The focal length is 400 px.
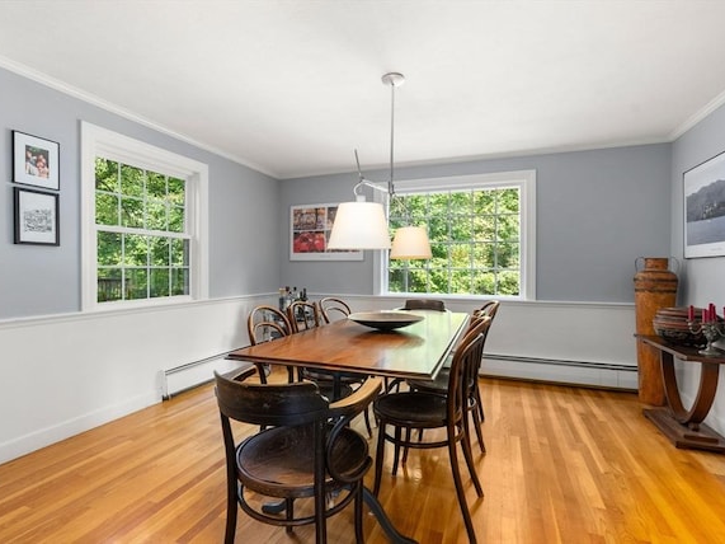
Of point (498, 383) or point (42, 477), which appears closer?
point (42, 477)

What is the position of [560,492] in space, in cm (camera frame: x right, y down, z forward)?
(105, 117, 214)

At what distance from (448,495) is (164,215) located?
3276 millimetres

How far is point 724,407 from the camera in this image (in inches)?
115

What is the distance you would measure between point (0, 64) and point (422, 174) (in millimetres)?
3694

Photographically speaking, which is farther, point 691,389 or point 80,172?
point 691,389

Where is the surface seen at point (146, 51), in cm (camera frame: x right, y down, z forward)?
(-124, -127, 225)

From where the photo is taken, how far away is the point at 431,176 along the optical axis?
4617mm

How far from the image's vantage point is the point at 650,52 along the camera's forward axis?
2316 millimetres

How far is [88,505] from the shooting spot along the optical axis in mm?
1962

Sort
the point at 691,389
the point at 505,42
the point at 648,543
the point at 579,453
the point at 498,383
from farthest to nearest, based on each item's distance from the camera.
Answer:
the point at 498,383 > the point at 691,389 > the point at 579,453 > the point at 505,42 > the point at 648,543

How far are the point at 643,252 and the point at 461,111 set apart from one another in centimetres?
234

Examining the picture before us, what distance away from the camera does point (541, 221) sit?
4.22m

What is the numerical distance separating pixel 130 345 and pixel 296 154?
98.4 inches

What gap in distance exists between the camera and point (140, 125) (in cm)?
326

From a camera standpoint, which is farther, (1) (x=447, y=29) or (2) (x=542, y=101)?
(2) (x=542, y=101)

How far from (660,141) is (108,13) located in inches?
177

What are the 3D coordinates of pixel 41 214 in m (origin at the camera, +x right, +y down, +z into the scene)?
(-2.11, -0.38, 2.54)

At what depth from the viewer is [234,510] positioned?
56.3 inches

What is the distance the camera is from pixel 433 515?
1.92 metres

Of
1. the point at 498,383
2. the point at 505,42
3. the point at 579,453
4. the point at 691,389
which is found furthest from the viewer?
the point at 498,383

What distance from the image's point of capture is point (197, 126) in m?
3.46

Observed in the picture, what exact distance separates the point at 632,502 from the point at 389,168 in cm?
379
